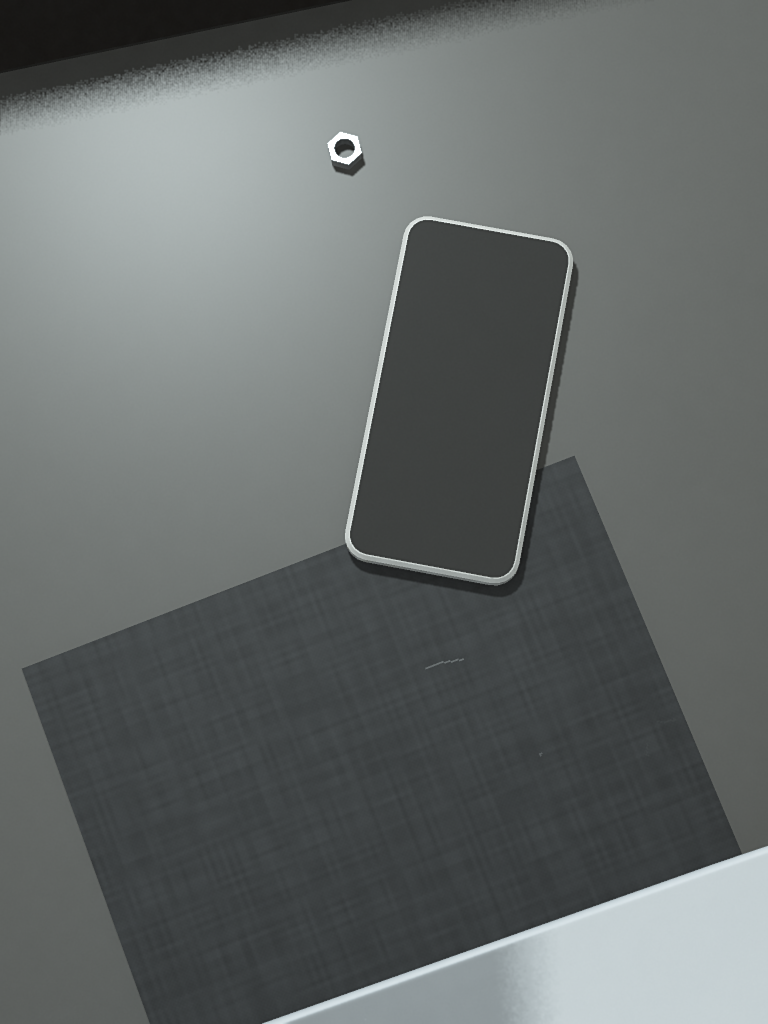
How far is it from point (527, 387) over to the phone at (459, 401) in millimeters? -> 28 millimetres
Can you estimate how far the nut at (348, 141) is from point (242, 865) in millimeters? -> 304 millimetres
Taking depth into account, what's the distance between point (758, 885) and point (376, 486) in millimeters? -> 518 millimetres
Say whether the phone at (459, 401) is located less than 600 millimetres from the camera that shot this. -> nope
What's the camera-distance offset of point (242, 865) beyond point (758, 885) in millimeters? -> 485 millimetres
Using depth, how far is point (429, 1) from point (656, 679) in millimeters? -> 306 millimetres
